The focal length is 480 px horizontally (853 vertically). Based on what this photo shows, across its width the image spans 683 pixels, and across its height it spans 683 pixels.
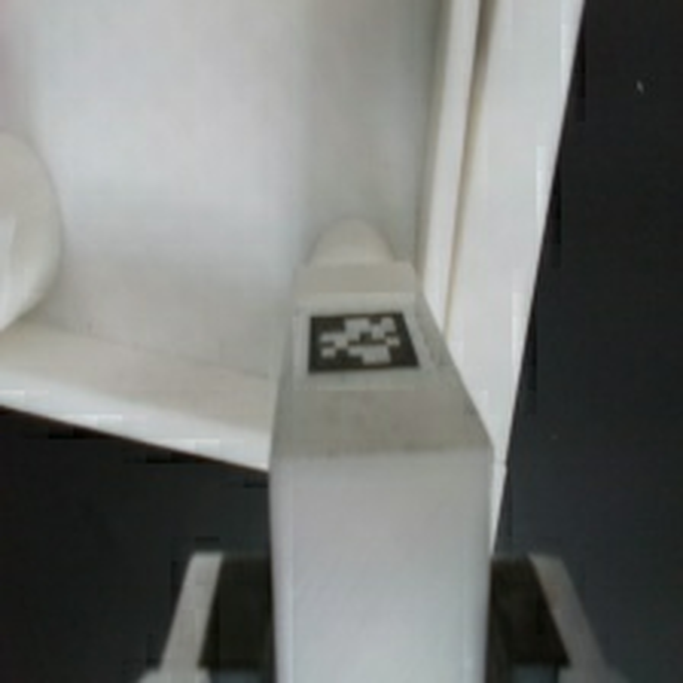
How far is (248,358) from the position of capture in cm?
16.5

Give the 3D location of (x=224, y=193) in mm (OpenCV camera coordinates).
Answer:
(-40, -26, 156)

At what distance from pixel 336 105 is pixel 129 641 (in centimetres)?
14.3

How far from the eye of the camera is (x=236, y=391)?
0.159 meters

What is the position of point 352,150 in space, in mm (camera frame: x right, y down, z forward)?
(2, -33, 151)

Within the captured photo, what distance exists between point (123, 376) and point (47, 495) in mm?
57

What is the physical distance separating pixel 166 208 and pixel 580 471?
5.85 inches

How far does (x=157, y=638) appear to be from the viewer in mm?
191

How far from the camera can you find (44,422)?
6.98 inches

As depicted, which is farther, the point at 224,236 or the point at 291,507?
the point at 224,236

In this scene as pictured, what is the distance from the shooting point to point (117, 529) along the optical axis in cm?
18.3

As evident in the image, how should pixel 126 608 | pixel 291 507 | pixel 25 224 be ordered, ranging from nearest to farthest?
pixel 291 507 → pixel 25 224 → pixel 126 608

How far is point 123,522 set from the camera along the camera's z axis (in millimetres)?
183

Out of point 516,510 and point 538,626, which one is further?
point 516,510

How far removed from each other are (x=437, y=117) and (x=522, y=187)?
0.024 m

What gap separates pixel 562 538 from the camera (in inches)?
6.75

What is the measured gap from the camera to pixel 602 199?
0.151m

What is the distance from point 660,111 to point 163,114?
153mm

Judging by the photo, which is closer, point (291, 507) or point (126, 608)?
point (291, 507)

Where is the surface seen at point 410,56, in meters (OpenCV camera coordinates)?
(0.019, -0.047, 0.145)

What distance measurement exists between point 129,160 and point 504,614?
5.39 inches

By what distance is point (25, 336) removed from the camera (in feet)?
0.535

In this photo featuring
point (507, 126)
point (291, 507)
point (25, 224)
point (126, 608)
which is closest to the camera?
point (291, 507)
